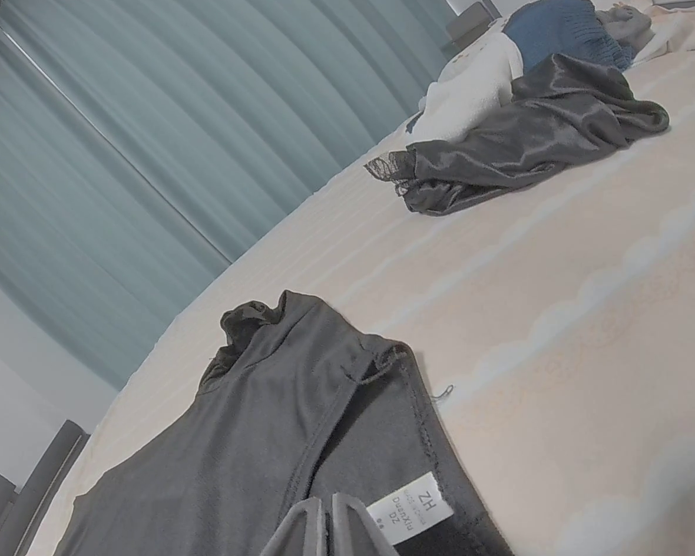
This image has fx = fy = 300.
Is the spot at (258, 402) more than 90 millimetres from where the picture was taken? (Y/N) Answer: Y
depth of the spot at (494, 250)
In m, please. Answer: 0.191 metres
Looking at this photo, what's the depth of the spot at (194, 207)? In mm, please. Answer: 1582 millimetres
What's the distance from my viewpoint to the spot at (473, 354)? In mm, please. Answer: 138 millimetres
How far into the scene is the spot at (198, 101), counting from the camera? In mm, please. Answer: 1386 millimetres
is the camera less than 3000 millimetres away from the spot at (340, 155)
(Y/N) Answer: Y
